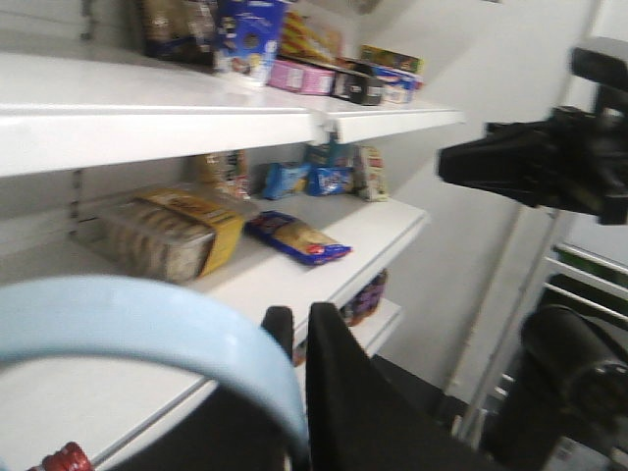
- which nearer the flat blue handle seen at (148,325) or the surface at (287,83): The flat blue handle seen at (148,325).
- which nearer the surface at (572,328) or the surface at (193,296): The surface at (193,296).
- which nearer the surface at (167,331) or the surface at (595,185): The surface at (167,331).
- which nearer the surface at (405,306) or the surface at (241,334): The surface at (241,334).
